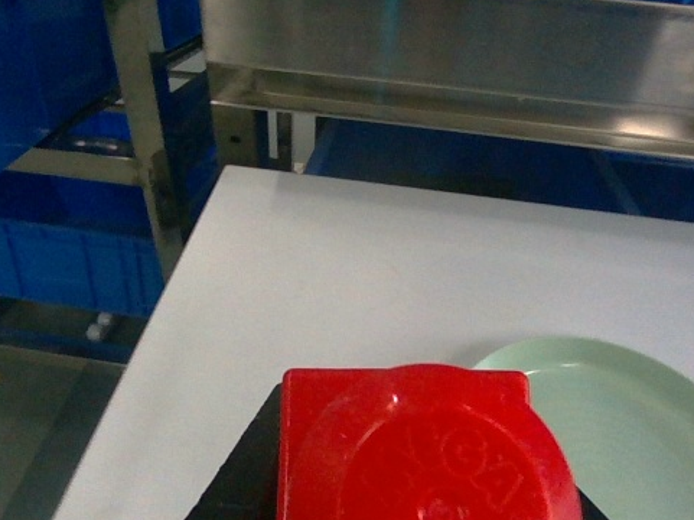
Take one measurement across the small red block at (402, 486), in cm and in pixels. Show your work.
True span ~ 3.2 cm
Endpoints: (279, 486), (574, 486)
Apparent span = 574 - 279 = 295 px
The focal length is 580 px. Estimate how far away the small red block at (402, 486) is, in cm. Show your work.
Distance from the camera = focal length * true span / apparent span = 580 * 3.2 / 295 = 6.3 cm
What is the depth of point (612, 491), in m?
0.319
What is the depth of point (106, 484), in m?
0.312
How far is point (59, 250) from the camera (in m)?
0.991
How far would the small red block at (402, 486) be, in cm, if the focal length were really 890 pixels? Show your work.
Distance from the camera = focal length * true span / apparent span = 890 * 3.2 / 295 = 9.7 cm
